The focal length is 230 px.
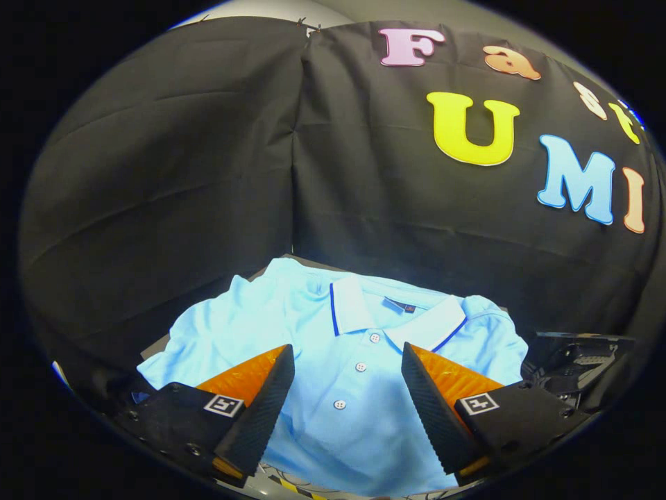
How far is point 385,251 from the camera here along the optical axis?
2.715 ft

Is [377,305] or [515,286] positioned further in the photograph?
[515,286]

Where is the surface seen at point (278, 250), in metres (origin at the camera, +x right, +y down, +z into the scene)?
(-0.209, 0.000, 0.856)

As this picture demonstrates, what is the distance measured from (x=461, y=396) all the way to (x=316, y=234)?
832 millimetres

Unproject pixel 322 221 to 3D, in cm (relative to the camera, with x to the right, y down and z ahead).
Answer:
(-4.1, -12.2, 85.1)

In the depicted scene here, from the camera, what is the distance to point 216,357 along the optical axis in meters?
0.177

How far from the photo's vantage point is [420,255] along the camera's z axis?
782 millimetres

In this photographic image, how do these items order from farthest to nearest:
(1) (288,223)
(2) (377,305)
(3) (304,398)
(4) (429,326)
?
1. (1) (288,223)
2. (2) (377,305)
3. (4) (429,326)
4. (3) (304,398)

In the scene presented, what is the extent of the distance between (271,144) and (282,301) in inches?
26.19

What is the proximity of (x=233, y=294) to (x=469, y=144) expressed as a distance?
81.3cm

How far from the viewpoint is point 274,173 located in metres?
0.735

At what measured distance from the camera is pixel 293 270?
348mm

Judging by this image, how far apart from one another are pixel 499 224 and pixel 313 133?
74.6 centimetres

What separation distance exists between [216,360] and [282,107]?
85.4cm

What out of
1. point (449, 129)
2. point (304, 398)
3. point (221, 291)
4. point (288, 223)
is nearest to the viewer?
point (304, 398)

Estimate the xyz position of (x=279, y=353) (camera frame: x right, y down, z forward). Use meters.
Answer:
(-0.034, 0.073, 0.125)

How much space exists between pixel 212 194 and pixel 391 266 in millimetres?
692

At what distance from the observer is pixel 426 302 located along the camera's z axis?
26.0 centimetres

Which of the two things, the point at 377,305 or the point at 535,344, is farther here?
the point at 535,344

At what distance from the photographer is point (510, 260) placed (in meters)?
0.623

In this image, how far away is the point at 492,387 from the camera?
0.066 m

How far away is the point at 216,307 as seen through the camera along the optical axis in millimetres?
253
